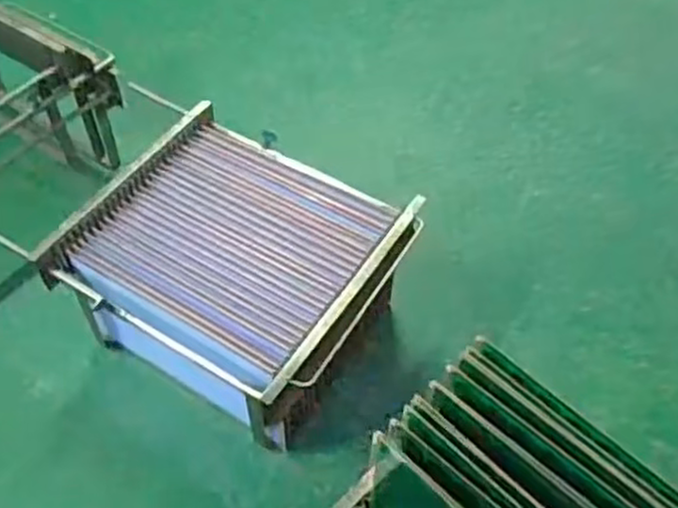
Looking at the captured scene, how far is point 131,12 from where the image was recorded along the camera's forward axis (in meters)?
2.054

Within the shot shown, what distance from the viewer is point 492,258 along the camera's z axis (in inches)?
58.87

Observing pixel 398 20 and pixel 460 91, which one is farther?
pixel 398 20

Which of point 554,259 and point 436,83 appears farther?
point 436,83

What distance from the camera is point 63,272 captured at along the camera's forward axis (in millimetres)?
1088

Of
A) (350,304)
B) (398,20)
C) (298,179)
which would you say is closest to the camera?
(350,304)

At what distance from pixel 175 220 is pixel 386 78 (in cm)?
87.4

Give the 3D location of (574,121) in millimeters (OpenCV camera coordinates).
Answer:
(558, -314, 1771)

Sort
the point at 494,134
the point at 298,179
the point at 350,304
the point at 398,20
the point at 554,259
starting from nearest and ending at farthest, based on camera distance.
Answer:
the point at 350,304, the point at 298,179, the point at 554,259, the point at 494,134, the point at 398,20

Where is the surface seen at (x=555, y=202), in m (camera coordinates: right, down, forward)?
(0.457, -0.109, 1.582)

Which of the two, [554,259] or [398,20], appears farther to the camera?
[398,20]

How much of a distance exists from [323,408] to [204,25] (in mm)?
1241

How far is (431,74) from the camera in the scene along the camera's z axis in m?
1.858

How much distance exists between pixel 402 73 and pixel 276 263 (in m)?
0.900

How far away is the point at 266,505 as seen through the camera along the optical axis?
1.098 metres

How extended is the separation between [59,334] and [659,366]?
105.6 centimetres

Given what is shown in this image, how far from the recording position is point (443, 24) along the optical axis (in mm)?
1988

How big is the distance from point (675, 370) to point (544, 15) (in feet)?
3.653

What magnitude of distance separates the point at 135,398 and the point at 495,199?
842mm

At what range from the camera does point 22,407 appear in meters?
1.217

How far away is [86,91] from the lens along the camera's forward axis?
139.1cm

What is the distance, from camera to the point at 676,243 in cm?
156.7

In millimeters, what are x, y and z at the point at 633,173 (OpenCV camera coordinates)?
(663, -182, 1690)
